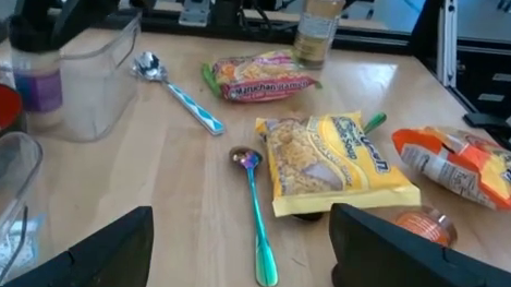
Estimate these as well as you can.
Prompt: Horizontally speaking, is the red ramen packet at (263, 78) right of the tool tip? True or false?
Response: True

Prompt: What is the projected distance from the fingertips to the Maruchan ramen noodle packet at (478, 170) along the approach direction? (Unit: m) Just the number.
Response: 0.186

Prompt: Sideways adjustment for the Maruchan ramen noodle packet at (478, 170)? (Unit: m) Just the number. Count right as positive.
Response: 0.226

Prompt: how far do I still have to push forward to be even with the red ramen packet at (263, 78)
(Unit: m) Just the number.
Response: 0.365

